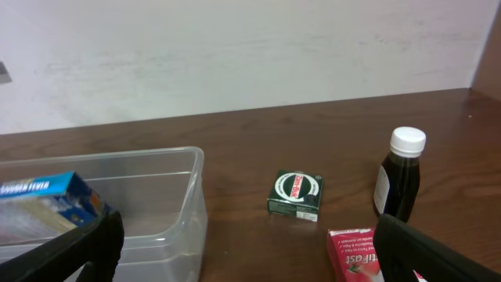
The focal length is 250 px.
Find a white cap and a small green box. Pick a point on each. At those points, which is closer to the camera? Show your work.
White cap: pixel (408, 141), depth ≈ 24.7 cm
Small green box: pixel (294, 196), depth ≈ 31.5 cm
Comparison: 24.7 < 31.5
Closer: white cap
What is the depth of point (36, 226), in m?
0.26
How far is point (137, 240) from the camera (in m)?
0.19
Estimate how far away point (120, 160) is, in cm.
29.5
